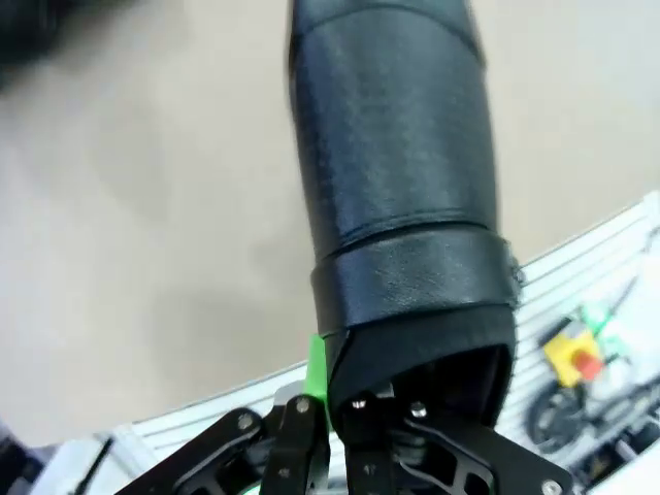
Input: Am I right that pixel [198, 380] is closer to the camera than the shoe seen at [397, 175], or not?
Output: no
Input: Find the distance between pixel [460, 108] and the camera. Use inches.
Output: 4 inches
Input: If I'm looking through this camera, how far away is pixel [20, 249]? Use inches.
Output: 12 inches
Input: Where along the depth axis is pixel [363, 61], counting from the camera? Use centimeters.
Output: 11 centimeters
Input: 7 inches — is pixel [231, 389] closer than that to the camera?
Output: no
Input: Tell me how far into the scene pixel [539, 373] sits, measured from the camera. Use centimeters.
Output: 54 centimeters
